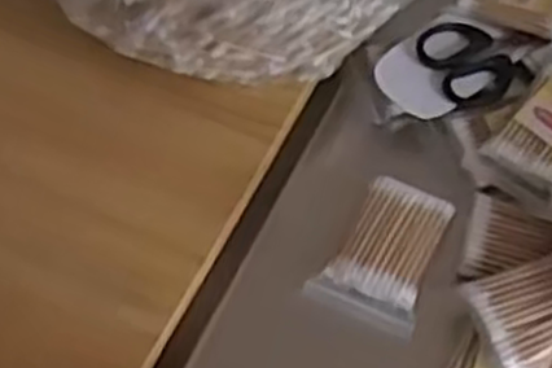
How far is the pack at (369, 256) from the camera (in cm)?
60.0
